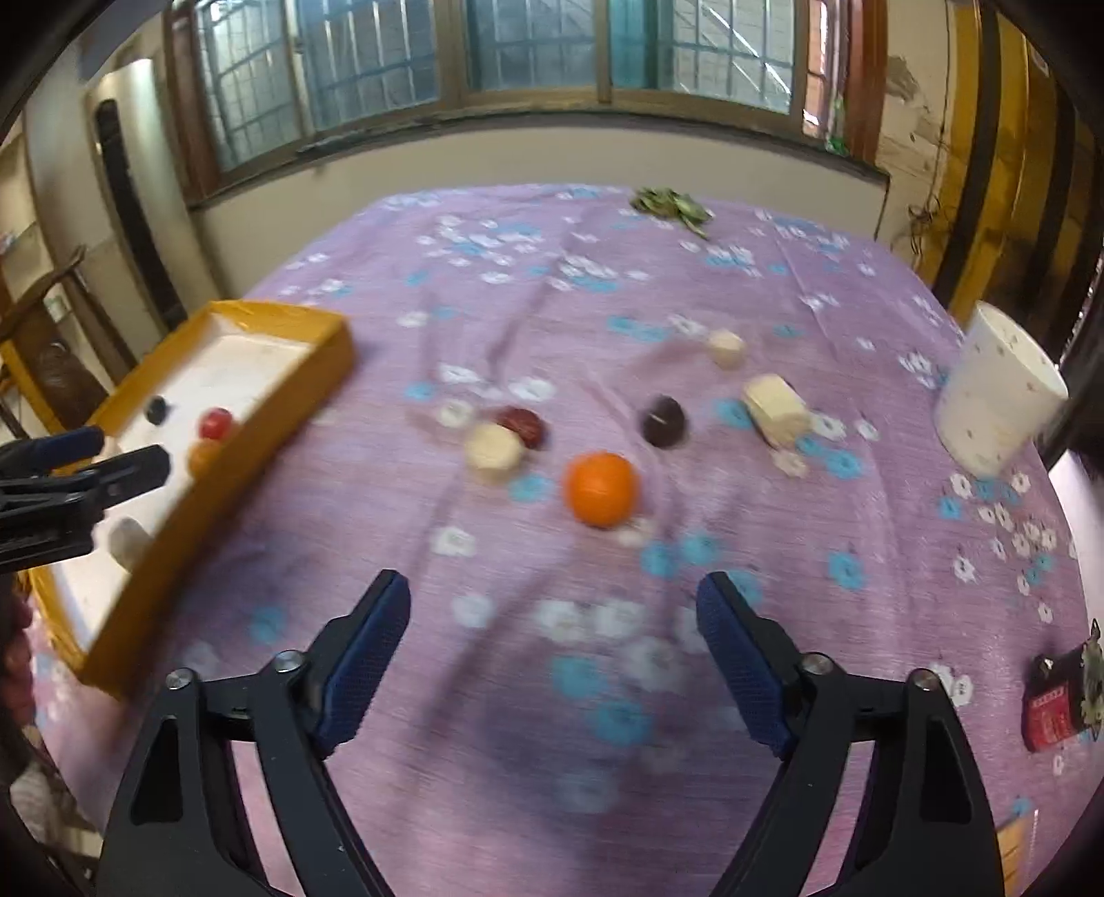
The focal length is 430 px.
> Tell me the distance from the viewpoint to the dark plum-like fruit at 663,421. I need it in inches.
roughly 8.5 inches
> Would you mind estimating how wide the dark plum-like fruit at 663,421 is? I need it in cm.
roughly 2.7 centimeters
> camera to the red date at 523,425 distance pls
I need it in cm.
roughly 22.2 centimeters
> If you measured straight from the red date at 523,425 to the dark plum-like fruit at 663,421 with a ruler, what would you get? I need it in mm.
roughly 73 millimeters
